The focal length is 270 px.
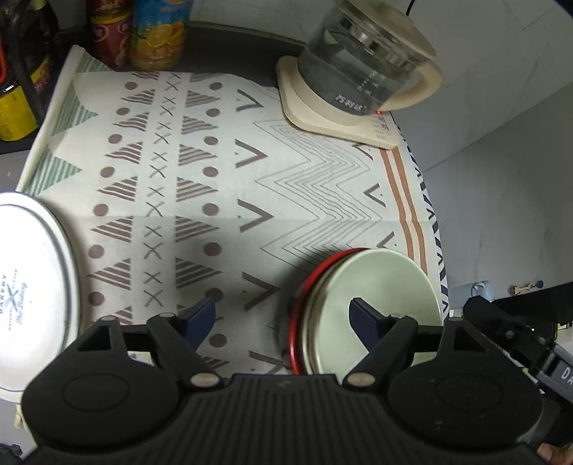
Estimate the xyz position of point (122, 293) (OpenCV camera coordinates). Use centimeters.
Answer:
(-15.1, 5.1, 21.4)

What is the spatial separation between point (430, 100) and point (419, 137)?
7.63 inches

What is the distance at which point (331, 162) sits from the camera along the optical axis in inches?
13.93

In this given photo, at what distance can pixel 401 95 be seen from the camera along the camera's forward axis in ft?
1.178

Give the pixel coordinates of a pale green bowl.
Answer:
(372, 297)

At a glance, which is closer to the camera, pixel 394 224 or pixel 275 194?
pixel 275 194

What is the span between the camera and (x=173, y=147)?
0.273 meters

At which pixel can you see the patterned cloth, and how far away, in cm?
[215, 161], 28.8 cm

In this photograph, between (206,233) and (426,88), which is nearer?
(206,233)

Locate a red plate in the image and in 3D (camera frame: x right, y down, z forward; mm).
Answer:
(294,322), at (8, 64, 198)

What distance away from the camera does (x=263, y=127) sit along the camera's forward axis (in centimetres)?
32.3

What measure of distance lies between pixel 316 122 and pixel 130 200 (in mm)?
254

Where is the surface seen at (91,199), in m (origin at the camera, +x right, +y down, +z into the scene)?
(-0.199, -0.041, 0.221)

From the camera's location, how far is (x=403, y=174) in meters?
0.420

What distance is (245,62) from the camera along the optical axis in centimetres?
34.1

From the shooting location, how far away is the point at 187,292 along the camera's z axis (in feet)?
0.791

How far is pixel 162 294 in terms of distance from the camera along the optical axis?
0.754 feet

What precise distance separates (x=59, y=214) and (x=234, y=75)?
0.944 feet

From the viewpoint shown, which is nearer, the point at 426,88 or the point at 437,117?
the point at 426,88

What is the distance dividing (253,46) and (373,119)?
23.1 centimetres

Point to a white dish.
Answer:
[32, 286]
